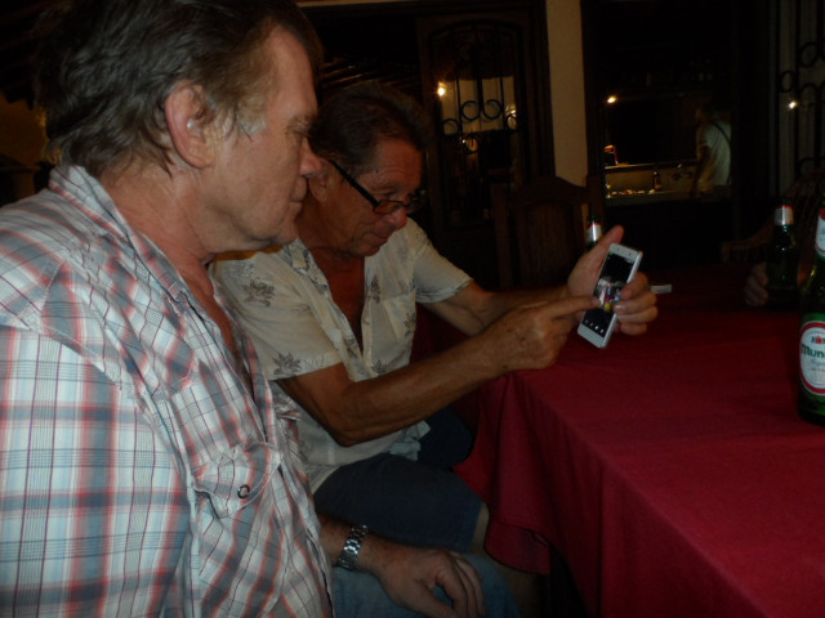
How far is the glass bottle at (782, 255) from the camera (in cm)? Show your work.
Edges: (782, 203), (782, 307)
Real span ≈ 22.7 cm
Span in pixels = 307 - 203 = 104 px
Focal length ≈ 570 px
Depth = focal length × real span / span in pixels = 570 × 22.7 / 104 = 124.4 cm
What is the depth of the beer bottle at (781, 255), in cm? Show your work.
Edges: (781, 204), (781, 308)
Real span ≈ 22.6 cm
Span in pixels = 308 - 204 = 104 px
Depth = focal length × real span / span in pixels = 570 × 22.6 / 104 = 123.9 cm
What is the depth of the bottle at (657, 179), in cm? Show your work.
Edges: (656, 166), (657, 191)
Real span ≈ 21.8 cm
Span in pixels = √((657 - 656)² + (191 - 166)²) = 25 px
Depth = focal length × real span / span in pixels = 570 × 21.8 / 25 = 497.0 cm
